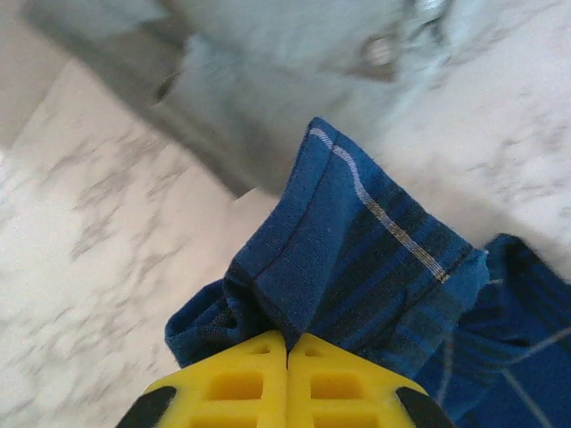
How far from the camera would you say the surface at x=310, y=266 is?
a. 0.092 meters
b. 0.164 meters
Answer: a
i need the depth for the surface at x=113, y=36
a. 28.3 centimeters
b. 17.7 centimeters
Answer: b
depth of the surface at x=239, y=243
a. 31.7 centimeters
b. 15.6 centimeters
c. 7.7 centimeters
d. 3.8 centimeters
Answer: a
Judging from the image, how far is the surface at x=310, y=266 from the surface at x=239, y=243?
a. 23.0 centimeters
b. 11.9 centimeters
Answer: a
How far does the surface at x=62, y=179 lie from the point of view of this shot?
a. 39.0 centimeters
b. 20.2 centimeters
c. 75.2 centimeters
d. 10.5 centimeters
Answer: a
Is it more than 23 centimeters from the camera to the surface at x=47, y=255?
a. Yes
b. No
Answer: a
